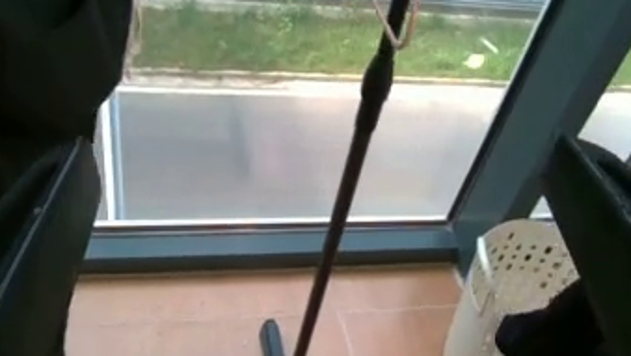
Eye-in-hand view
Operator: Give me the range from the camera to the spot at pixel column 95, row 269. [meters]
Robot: 1.42
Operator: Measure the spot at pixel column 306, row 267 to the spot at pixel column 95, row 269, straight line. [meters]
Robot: 0.52
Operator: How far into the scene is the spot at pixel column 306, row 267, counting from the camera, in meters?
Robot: 1.56
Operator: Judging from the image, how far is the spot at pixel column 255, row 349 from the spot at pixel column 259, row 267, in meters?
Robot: 0.24
